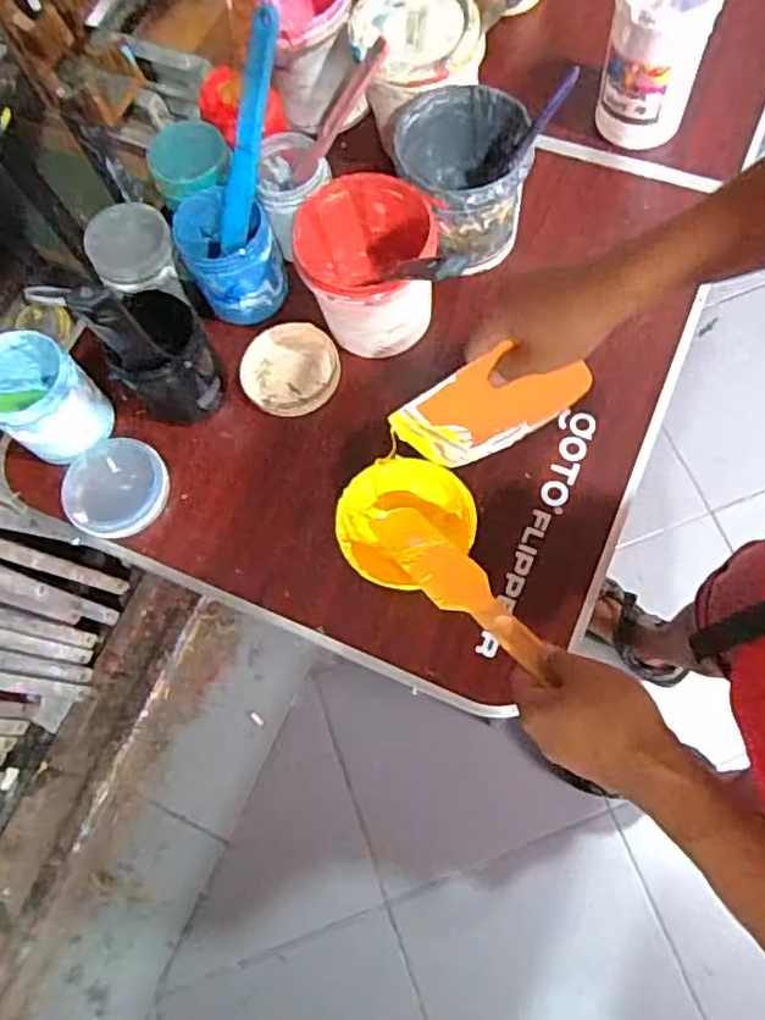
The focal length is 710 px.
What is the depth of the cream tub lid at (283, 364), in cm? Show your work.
Edges: (238, 370), (341, 370)
True size across the line of sight ~ 10.5 cm
Size in pixels = 341 - 238 = 103 px
Distance = focal length * true size / size in pixels = 710 * 10.5 / 103 = 72.4 cm
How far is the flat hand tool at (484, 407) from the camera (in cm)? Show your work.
Edges: (423, 458), (582, 361)
True size across the line of sight ~ 14.8 cm
Size in pixels = sqrt((582 - 423)**2 + (458 - 361)**2) = 186 px
Distance = focal length * true size / size in pixels = 710 * 14.8 / 186 = 56.5 cm
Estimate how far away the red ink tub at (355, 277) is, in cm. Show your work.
Edges: (366, 172), (366, 359)
True size across the line of sight ~ 18.0 cm
Size in pixels = 359 - 172 = 187 px
Distance = focal length * true size / size in pixels = 710 * 18.0 / 187 = 68.3 cm
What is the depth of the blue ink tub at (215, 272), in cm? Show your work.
Edges: (205, 188), (258, 325)
True size across the line of sight ~ 14.8 cm
Size in pixels = sqrt((258 - 205)**2 + (325 - 188)**2) = 147 px
Distance = focal length * true size / size in pixels = 710 * 14.8 / 147 = 71.5 cm
